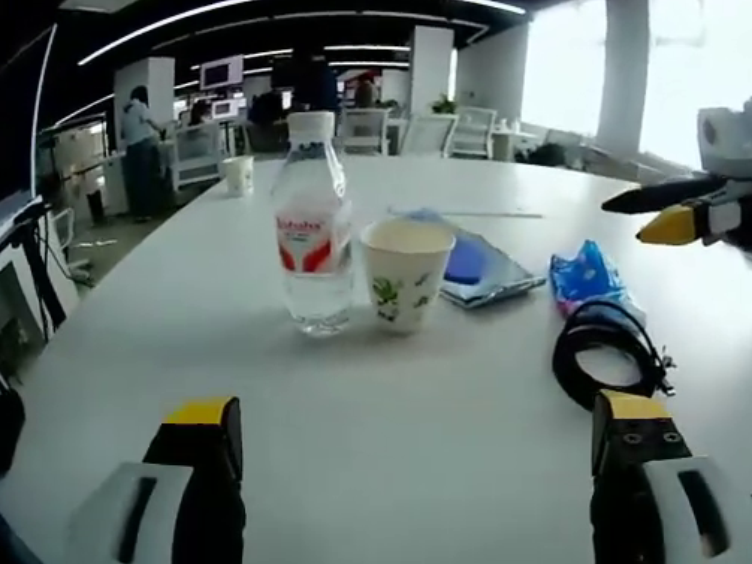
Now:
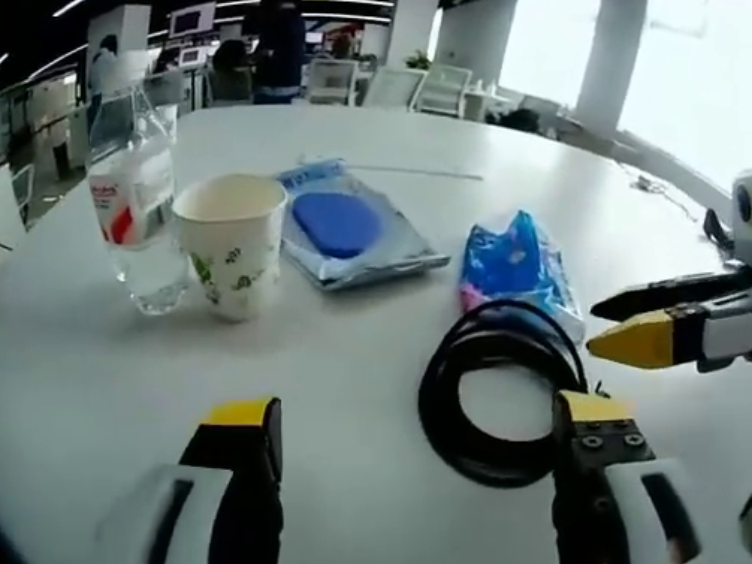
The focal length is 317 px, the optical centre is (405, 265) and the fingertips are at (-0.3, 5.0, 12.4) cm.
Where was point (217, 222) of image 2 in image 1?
[417, 253]
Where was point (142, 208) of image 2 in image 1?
[339, 242]
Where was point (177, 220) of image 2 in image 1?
[368, 253]
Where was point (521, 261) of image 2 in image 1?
[592, 277]
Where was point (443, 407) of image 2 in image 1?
[574, 372]
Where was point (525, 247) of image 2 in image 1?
[594, 267]
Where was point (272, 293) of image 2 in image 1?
[429, 312]
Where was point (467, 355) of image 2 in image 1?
[576, 342]
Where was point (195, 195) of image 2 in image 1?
[379, 233]
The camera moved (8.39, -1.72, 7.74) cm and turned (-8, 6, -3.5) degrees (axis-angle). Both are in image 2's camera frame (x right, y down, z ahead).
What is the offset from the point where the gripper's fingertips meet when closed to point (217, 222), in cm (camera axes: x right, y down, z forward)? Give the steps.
Match in image 1: (417, 253)
Lens distortion: too large to triangulate
Depth by eye ≈ 14.3 cm
Right of the camera ≈ -9.8 cm
Down from the camera ≈ -2.3 cm
From the fingertips = (right, down, depth) - fingertips = (-9.8, -2.3, 14.3) - (-0.3, 5.0, 12.4) = (-9.5, -7.3, 1.9) cm
Would the fingertips close on that exact spot? no
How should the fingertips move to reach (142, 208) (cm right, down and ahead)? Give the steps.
Match in image 1: (339, 242)
Lens distortion: too large to triangulate
Depth by eye ≈ 13.4 cm
Right of the camera ≈ -15.2 cm
Down from the camera ≈ -3.3 cm
From the fingertips = (right, down, depth) - fingertips = (-15.2, -3.3, 13.4) - (-0.3, 5.0, 12.4) = (-14.9, -8.3, 1.0) cm
Would the fingertips close on that exact spot? no
